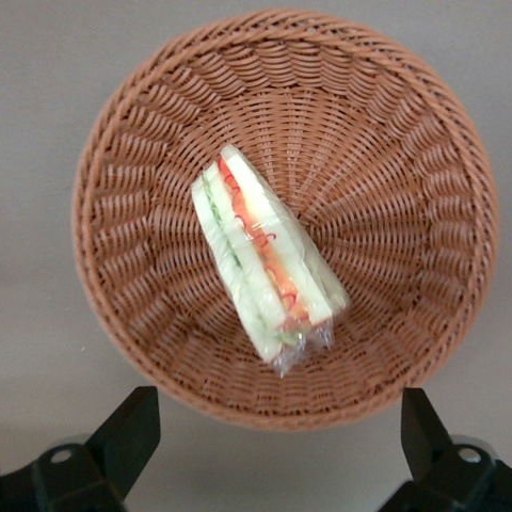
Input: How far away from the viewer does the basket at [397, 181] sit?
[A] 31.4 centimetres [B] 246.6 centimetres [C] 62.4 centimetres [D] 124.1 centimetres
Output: [A]
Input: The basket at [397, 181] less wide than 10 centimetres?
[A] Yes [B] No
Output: [B]
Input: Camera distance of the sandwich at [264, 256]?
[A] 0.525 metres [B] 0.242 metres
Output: [B]
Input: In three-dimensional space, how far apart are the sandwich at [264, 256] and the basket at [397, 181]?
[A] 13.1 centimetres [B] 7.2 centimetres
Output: [A]
